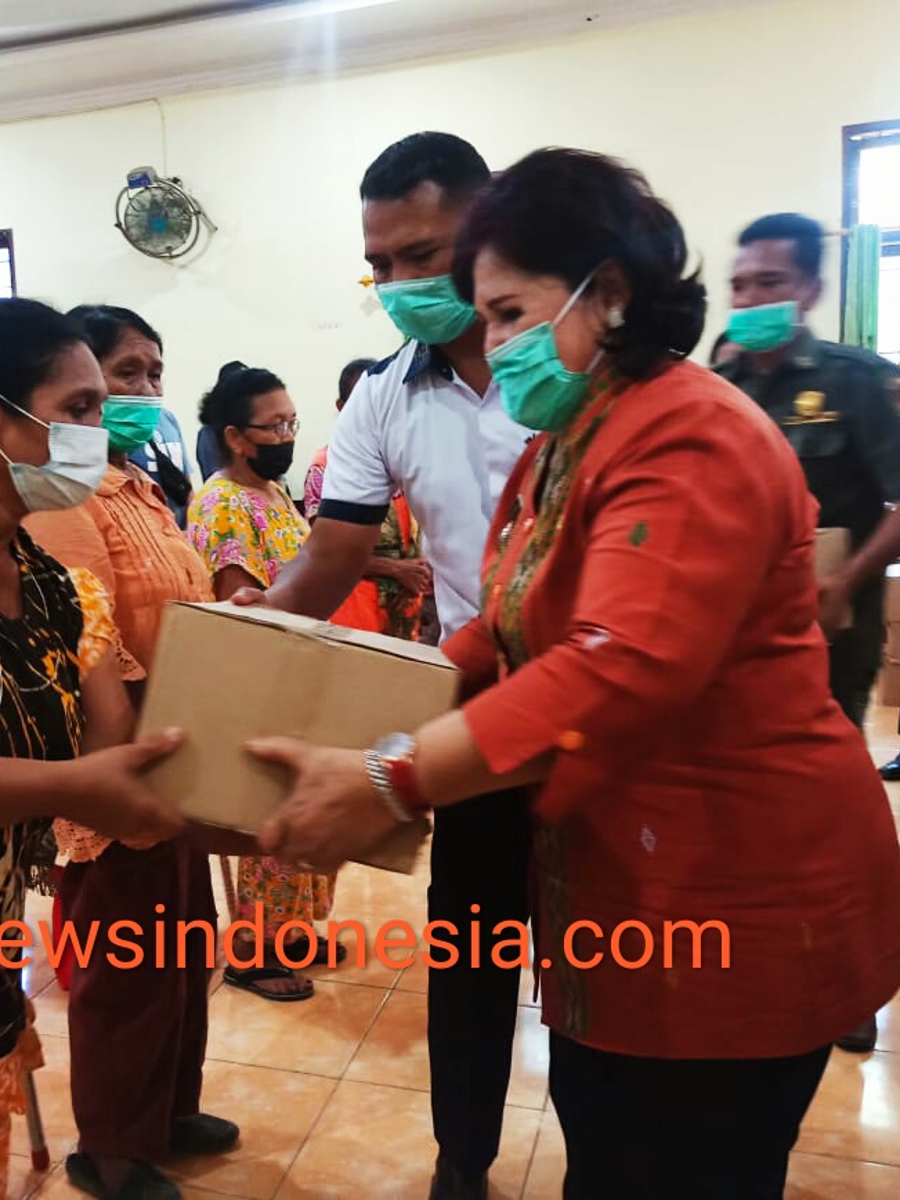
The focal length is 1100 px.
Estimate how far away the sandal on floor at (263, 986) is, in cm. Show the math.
Edge pixels: (222, 981), (313, 985)
True size ≈ 22.5 cm
Apparent size = √((313 - 222)² + (985 - 981)²) = 91 px
Depth = focal length × true size / apparent size = 1100 × 22.5 / 91 = 272.0 cm
